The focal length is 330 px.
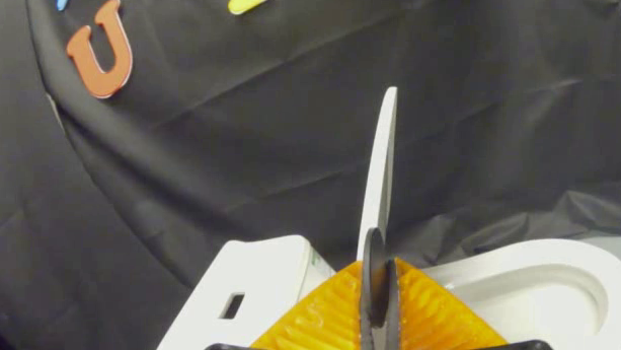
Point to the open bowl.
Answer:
(564, 292)

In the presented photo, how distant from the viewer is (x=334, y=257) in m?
1.189

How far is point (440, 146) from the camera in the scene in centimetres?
90.6

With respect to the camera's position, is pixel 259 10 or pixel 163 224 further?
pixel 163 224

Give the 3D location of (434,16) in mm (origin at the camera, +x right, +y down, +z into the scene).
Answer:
(305, -467, 705)

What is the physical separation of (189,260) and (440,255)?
1.047 metres

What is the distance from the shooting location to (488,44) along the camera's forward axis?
714mm

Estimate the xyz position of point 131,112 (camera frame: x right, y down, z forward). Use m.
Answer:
(-0.648, -0.220, 1.006)

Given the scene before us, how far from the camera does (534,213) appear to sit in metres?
0.939

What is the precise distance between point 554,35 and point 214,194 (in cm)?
123.6

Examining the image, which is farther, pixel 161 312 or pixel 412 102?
pixel 161 312

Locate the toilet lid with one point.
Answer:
(382, 160)

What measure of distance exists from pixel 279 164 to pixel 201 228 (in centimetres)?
50.4

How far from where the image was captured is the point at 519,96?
77.4 centimetres

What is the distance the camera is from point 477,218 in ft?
3.347

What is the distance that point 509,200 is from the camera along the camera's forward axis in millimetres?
946

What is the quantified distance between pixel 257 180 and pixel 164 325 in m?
1.071

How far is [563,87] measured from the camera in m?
0.700

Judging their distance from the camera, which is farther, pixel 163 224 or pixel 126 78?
pixel 163 224

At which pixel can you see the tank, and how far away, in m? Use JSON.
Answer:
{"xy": [236, 303], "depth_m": 0.451}
